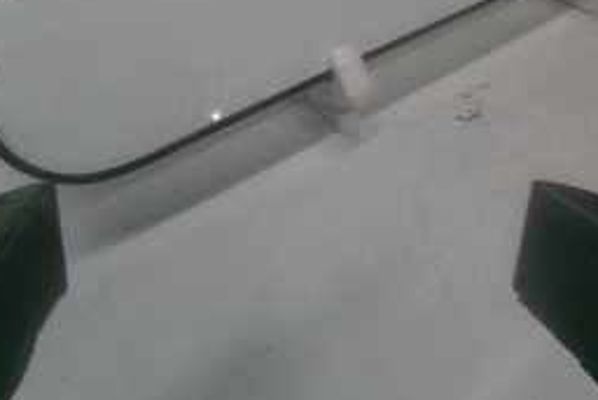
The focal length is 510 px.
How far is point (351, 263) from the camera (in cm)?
17.1
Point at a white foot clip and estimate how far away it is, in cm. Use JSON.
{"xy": [339, 97], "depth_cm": 19.6}
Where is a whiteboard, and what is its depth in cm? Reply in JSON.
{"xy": [134, 12], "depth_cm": 16.0}
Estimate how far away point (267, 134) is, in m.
0.210
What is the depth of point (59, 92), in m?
0.152
